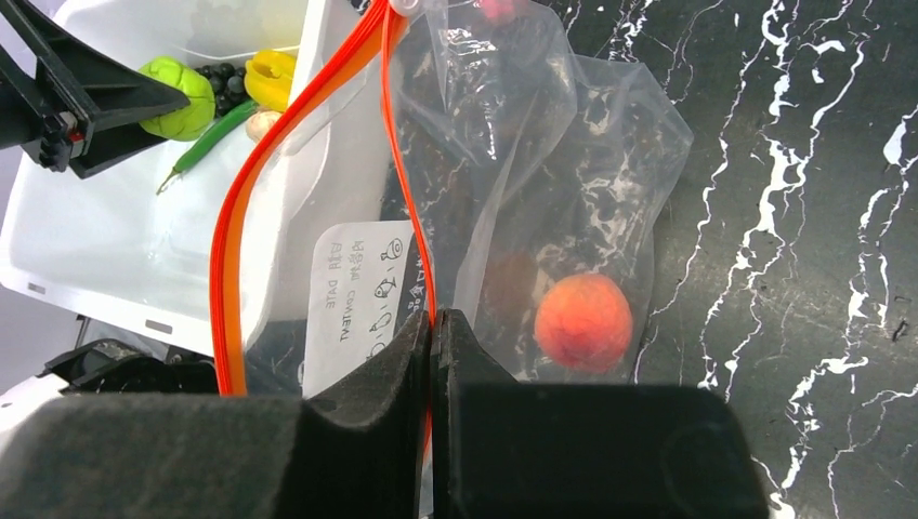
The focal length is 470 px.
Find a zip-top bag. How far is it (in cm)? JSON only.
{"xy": [542, 150], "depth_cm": 37.0}
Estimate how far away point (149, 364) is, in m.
0.42
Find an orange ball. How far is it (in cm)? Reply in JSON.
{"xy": [584, 322], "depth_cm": 34.3}
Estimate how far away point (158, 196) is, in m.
0.61
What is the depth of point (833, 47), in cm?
30.5
